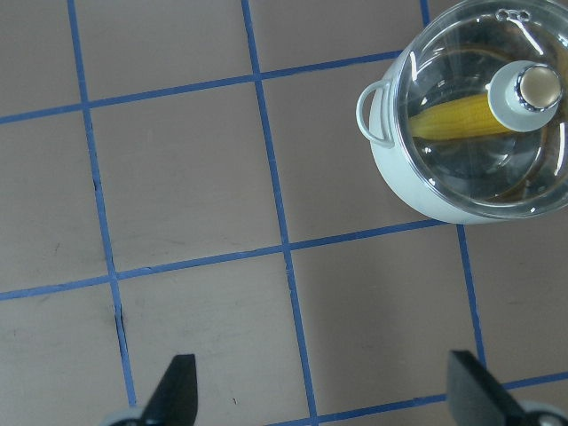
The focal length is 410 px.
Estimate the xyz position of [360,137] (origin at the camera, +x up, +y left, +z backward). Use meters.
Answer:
(0.103, -0.100, -0.563)

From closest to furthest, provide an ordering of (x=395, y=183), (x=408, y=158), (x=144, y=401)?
(x=408, y=158), (x=395, y=183), (x=144, y=401)

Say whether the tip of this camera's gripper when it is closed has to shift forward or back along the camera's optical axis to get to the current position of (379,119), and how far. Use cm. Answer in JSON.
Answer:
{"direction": "forward", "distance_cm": 30.0}

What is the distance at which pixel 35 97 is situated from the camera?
560 mm

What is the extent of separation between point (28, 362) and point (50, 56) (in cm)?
42.0

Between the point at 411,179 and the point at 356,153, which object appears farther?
the point at 356,153

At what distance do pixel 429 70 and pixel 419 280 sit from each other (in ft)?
0.89

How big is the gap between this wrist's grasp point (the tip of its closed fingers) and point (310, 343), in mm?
416

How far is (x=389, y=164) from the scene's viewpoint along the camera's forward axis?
0.48 metres

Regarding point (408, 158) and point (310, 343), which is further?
point (310, 343)

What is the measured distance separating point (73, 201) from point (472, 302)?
56.2cm

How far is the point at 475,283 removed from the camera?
1.842ft

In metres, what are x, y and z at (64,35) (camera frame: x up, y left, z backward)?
(0.244, 0.307, -0.562)

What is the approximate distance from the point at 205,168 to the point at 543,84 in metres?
0.40

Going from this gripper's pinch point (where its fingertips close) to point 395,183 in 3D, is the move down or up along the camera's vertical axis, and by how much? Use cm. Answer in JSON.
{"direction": "up", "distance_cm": 9.4}

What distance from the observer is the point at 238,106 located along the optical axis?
562 mm

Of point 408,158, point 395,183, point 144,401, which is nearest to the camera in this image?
point 408,158

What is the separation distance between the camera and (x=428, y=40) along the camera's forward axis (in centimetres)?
43.9

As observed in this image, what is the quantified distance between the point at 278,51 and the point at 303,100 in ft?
0.25

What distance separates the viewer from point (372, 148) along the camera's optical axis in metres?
0.52

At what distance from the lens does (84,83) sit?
1.842ft

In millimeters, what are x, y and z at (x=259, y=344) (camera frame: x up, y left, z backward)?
(-180, 38, -558)

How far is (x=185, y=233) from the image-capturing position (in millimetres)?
560

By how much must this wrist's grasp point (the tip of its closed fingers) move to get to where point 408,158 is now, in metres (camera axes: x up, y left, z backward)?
(0.114, -0.114, -0.266)

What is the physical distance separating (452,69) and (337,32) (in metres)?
0.17

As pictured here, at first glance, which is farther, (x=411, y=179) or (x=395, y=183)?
(x=395, y=183)

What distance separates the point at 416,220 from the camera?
562mm
